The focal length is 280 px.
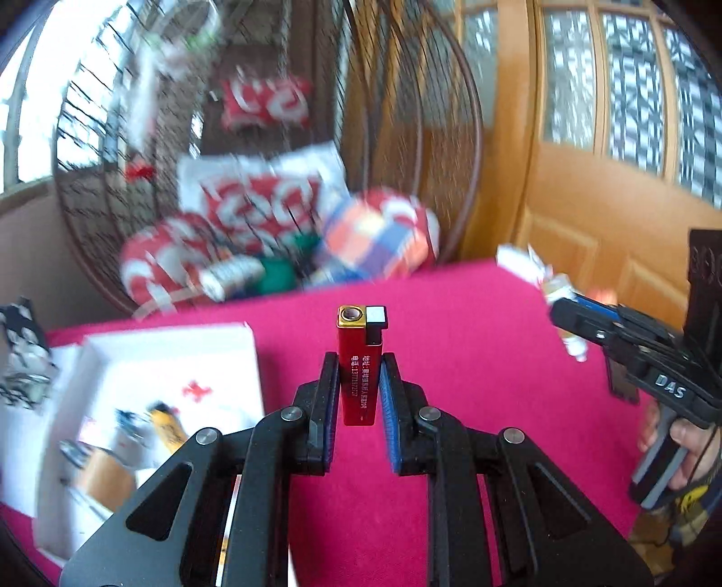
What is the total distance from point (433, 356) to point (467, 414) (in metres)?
0.103

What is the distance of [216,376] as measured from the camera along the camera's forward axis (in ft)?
0.961

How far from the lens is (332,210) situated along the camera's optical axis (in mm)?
771

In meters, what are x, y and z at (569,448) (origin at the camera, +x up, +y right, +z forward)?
(-0.181, 0.253, 0.220)

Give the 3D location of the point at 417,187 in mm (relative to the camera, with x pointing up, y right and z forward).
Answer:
(319, 180, 767)

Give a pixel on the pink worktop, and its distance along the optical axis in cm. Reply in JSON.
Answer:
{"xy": [474, 325], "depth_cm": 42.7}

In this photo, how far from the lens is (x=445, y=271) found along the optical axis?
1.976 ft

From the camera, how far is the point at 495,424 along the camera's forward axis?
26.3cm

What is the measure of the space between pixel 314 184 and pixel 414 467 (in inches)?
34.86

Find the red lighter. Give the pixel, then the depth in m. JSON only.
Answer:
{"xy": [359, 361], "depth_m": 0.110}

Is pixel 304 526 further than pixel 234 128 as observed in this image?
No

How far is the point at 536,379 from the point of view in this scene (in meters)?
0.323

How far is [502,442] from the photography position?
6.4 cm

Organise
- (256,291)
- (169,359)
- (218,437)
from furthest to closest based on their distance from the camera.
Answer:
(256,291), (169,359), (218,437)

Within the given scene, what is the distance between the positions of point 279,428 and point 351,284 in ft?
1.488

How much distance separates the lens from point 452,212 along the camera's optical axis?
0.663m

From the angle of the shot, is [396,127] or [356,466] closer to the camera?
[356,466]

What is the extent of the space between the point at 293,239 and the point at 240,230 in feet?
0.522

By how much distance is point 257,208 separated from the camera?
2.482ft
